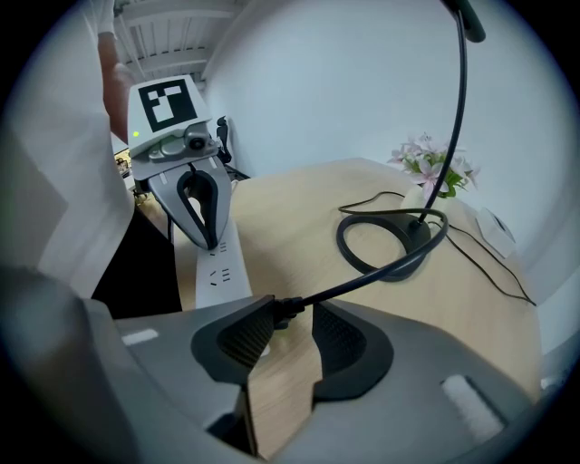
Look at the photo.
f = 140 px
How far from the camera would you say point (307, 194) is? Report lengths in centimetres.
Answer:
34.3 cm
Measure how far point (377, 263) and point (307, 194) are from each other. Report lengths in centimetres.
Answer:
23.1 cm
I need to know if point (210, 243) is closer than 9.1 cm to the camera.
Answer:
no
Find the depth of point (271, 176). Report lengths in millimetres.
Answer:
447 mm
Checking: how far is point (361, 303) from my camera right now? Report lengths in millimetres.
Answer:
140 mm
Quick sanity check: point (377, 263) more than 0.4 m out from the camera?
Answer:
no
